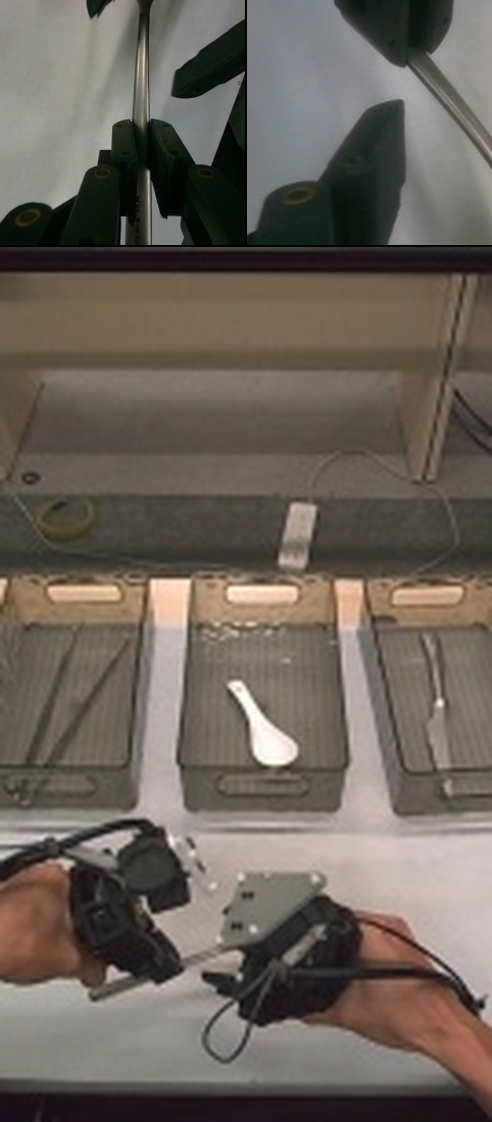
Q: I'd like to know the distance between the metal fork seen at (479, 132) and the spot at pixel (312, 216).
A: Roughly 6.2 centimeters.
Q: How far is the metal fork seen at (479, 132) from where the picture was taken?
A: Roughly 11.0 centimeters.
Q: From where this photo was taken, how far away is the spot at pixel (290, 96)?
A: Roughly 16.7 centimeters.
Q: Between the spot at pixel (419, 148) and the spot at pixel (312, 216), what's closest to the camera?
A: The spot at pixel (312, 216).
